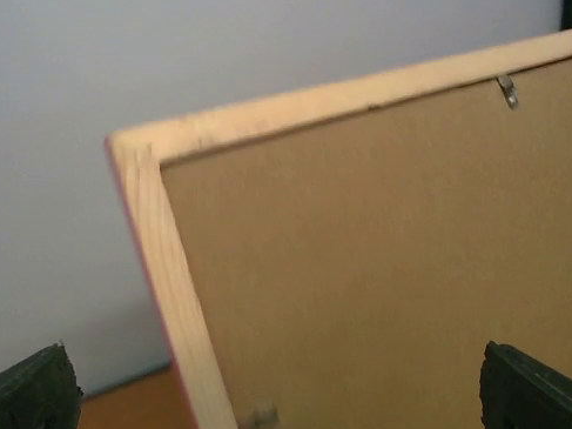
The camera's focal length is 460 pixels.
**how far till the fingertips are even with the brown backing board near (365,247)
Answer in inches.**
About 4.7 inches, forward only.

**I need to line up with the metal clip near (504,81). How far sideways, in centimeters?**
12.4 centimeters right or so.

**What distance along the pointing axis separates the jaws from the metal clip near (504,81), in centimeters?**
Roughly 18.4 centimeters ahead of the tips.

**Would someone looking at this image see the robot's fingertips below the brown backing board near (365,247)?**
Yes.

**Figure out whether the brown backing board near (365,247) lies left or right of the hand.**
Right, I think.

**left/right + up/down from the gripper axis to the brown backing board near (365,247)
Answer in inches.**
Move the gripper 1.7 inches right and 1.5 inches down.

